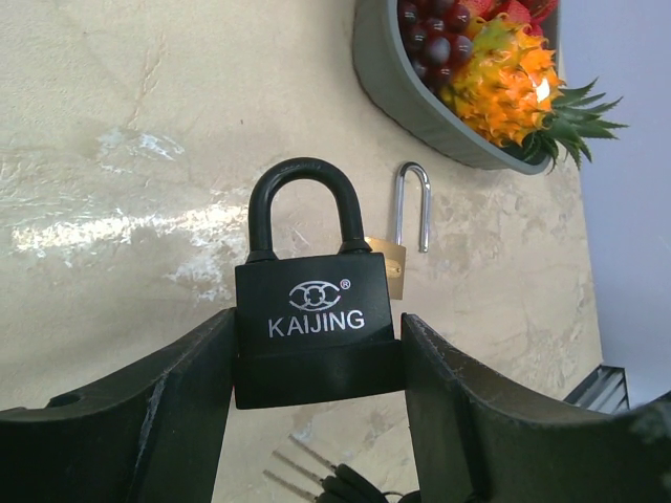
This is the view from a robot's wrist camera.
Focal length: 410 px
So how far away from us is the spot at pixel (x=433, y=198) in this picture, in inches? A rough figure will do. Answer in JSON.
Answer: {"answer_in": 16}
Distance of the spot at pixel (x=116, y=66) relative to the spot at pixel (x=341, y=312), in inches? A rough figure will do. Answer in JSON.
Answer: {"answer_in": 8}
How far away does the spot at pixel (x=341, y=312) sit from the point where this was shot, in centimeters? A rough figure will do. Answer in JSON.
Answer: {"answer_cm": 14}
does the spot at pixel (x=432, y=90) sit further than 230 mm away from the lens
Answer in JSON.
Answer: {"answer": true}
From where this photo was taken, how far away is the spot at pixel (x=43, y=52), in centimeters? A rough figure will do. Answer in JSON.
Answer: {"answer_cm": 20}
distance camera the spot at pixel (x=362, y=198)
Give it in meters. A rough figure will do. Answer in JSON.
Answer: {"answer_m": 0.34}
